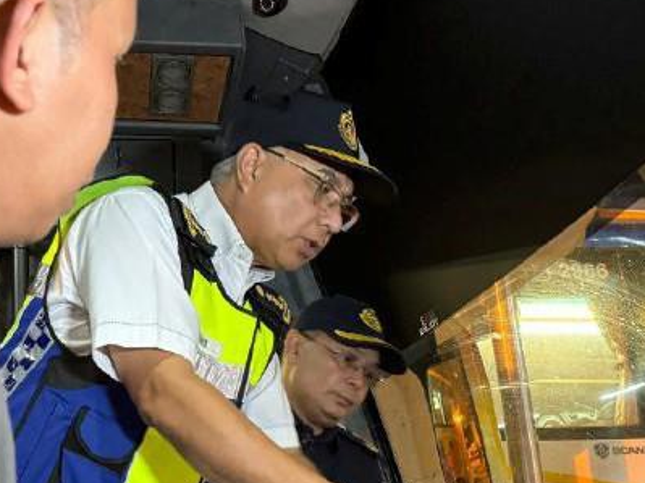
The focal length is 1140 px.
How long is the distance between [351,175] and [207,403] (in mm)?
676

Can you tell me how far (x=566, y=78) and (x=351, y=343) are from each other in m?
0.79

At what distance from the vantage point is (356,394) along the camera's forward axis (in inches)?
99.8

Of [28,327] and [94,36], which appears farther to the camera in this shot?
[28,327]

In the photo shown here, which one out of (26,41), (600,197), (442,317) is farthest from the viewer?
(442,317)

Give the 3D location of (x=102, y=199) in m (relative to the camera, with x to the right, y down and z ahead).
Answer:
(-0.31, -0.06, 1.59)

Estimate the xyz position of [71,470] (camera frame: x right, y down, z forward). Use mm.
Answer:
(-338, 309, 1501)

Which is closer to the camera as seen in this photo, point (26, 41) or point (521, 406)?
point (26, 41)

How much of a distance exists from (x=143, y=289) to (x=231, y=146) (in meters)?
0.60

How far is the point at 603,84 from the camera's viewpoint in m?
1.82

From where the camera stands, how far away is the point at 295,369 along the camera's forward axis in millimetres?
2524

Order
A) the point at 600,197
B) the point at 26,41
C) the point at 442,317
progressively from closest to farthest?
the point at 26,41 → the point at 600,197 → the point at 442,317

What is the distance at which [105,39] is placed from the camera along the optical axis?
71 centimetres

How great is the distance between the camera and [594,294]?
1635 millimetres

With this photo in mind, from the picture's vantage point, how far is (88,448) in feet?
4.96

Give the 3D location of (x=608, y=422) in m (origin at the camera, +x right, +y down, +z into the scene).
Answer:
(0.39, 0.25, 1.59)

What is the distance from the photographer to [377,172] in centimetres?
197

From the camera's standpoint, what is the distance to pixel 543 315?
1.90m

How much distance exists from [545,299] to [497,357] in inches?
10.1

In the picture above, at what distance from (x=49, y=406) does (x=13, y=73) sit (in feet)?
3.19

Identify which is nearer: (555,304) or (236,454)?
(236,454)

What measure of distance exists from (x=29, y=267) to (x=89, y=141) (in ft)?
7.66

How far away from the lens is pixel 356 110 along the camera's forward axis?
8.93 ft
